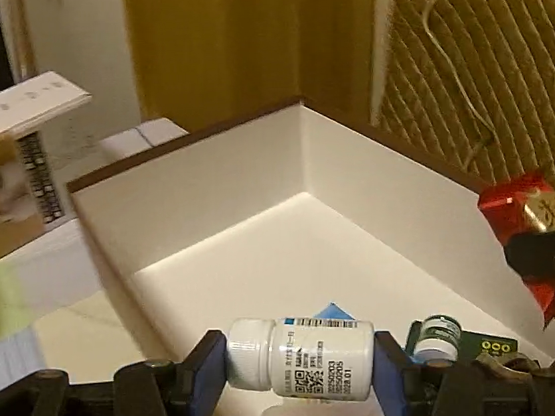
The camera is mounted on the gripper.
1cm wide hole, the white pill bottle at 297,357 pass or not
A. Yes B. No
B
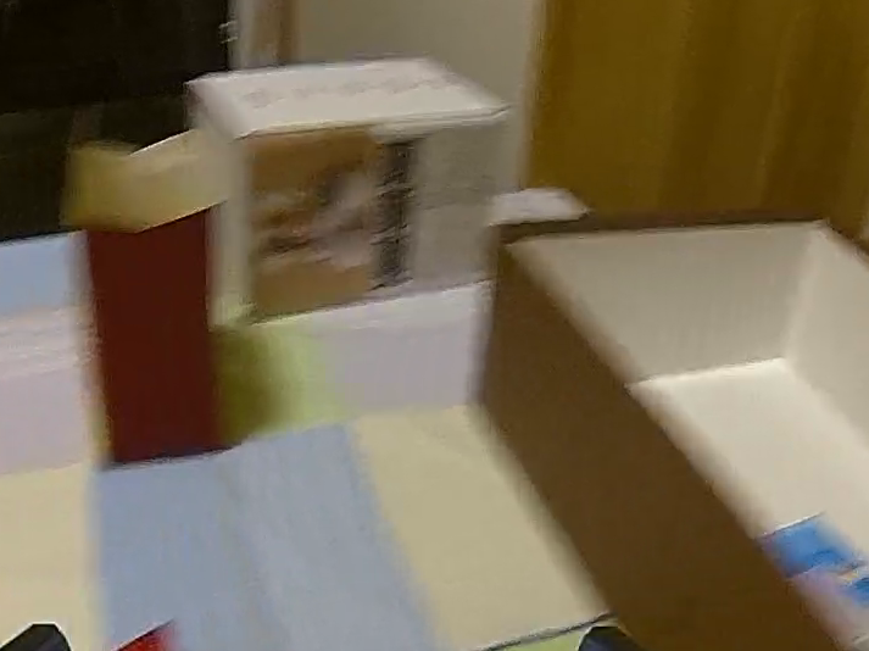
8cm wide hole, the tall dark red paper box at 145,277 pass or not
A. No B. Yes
B
